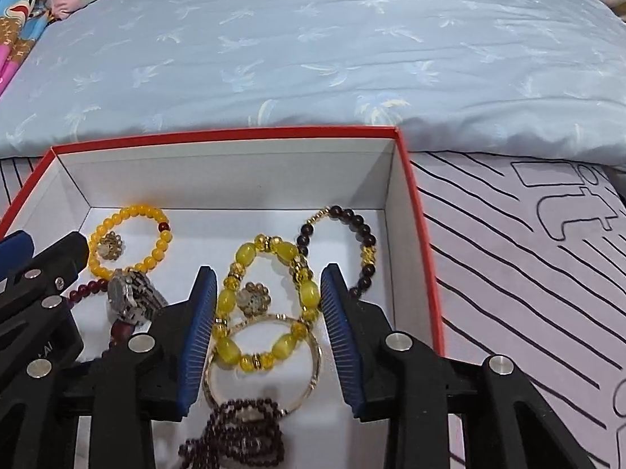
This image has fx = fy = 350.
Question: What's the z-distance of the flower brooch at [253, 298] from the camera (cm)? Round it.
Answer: Maybe 18cm.

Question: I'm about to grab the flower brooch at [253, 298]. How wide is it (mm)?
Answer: Maybe 19mm.

